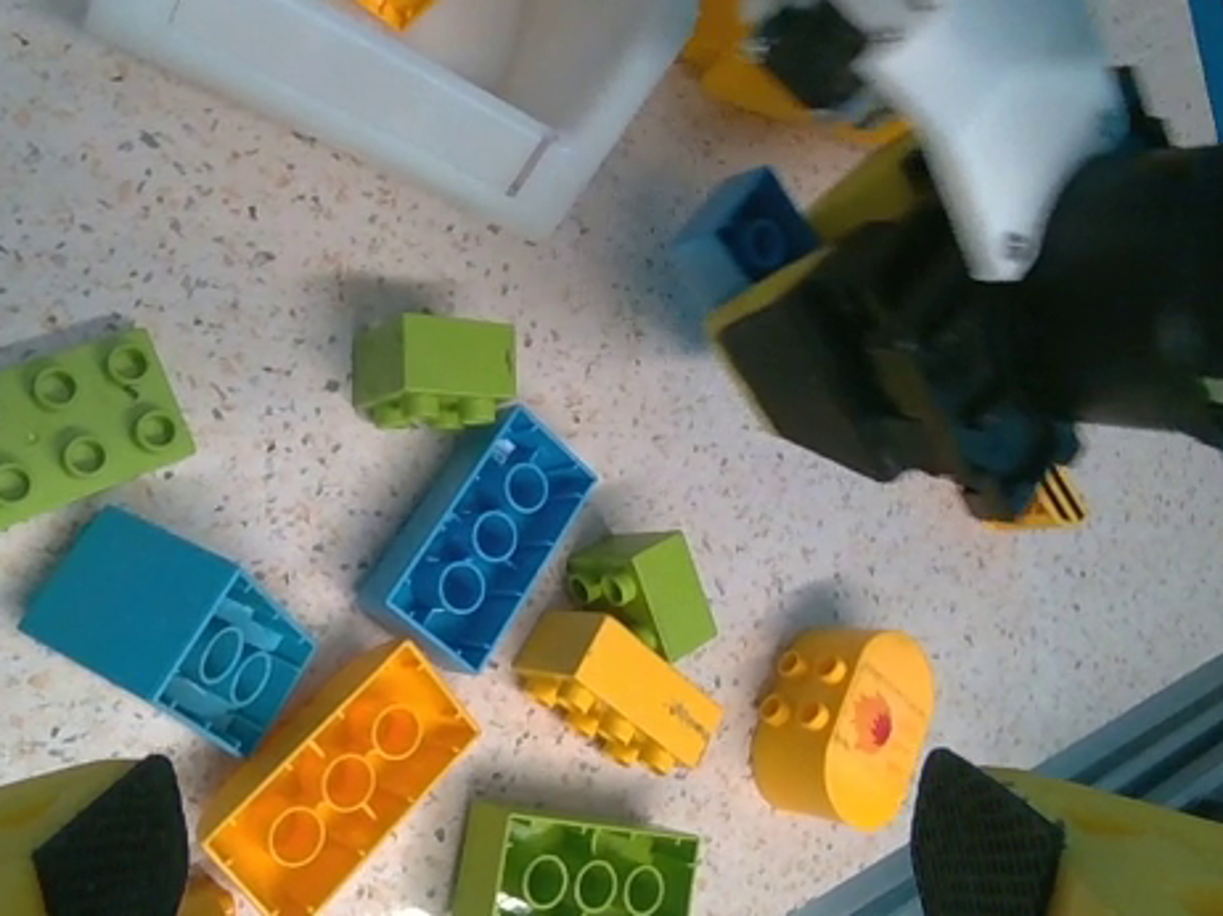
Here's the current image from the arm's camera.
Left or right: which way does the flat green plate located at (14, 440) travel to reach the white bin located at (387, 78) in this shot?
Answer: right
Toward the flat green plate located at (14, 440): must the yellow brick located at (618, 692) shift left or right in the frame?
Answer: left
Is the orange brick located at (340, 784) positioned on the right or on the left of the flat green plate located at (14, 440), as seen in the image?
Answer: right
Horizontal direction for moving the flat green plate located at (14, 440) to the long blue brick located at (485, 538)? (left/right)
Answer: right
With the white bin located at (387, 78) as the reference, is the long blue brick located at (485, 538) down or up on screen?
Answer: down
